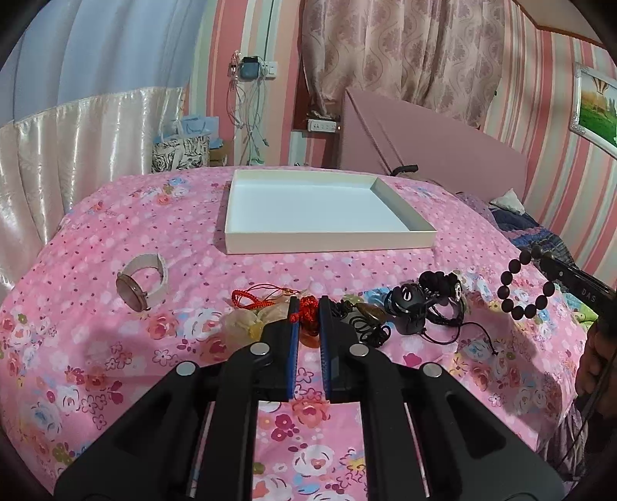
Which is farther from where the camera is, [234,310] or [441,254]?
[441,254]

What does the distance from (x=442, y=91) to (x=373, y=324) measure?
1557mm

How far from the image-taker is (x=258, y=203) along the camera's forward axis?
41.7 cm

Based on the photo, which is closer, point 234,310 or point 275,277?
point 234,310

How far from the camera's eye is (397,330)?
0.751 feet

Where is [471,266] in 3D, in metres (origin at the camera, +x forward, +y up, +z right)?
(0.343, -0.035, 0.281)

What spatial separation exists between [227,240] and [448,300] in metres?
0.293

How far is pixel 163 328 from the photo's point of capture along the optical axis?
18.9cm

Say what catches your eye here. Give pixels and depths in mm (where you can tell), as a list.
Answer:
- satin curtain (76,154)
- pale flower clip (246,321): 195 mm
- white open box (320,209): 430 mm
- red knotted cord (306,313)
- pink watch (145,281): 231 mm

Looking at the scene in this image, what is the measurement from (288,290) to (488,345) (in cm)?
25.7

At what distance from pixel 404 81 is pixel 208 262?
137.5cm

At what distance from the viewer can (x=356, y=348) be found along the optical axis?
0.074 metres

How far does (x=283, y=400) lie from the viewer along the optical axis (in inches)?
2.40

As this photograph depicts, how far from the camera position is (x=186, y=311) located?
0.213 meters

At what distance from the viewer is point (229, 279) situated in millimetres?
262

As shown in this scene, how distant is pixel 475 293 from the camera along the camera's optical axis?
0.284 metres

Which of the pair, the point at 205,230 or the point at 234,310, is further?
the point at 205,230

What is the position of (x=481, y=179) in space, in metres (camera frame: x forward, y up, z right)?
(1.384, 0.496, 1.289)
